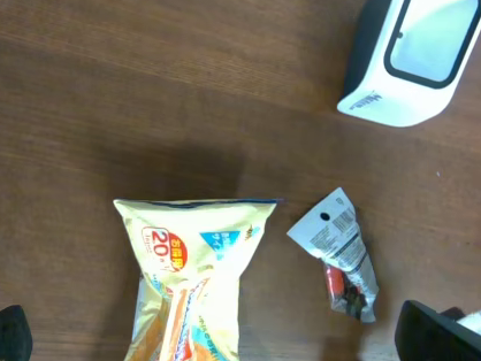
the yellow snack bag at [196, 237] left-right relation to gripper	left
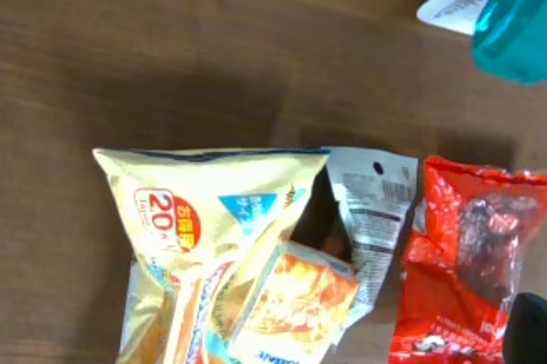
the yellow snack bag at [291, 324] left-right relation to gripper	right
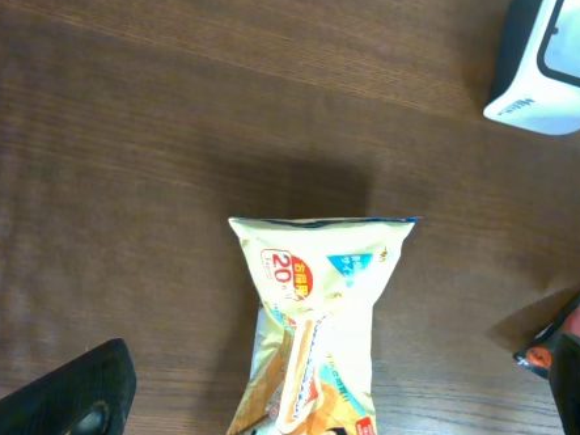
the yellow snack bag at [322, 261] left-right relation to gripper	left
